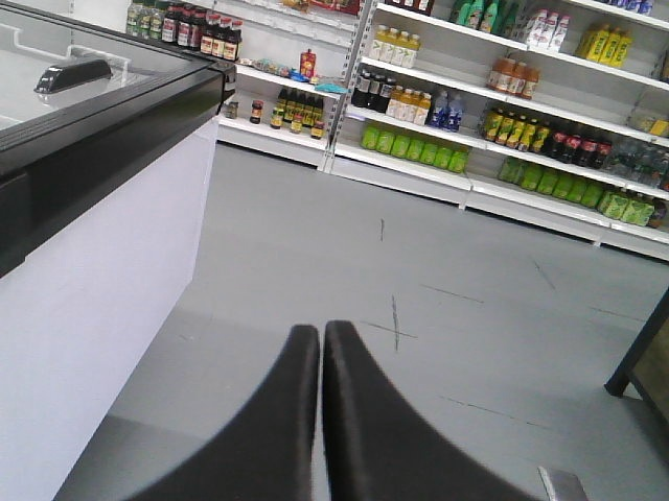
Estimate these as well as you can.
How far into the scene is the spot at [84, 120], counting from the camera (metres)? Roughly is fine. ~0.5 meters
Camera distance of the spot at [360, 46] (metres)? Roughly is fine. ~3.2 meters
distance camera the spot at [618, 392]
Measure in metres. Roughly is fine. ~1.9 meters
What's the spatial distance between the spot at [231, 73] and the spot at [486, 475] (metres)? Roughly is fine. ~1.0 meters
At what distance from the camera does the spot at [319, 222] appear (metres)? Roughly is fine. ~2.5 meters
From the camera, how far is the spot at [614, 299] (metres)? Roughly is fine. ~2.7 meters
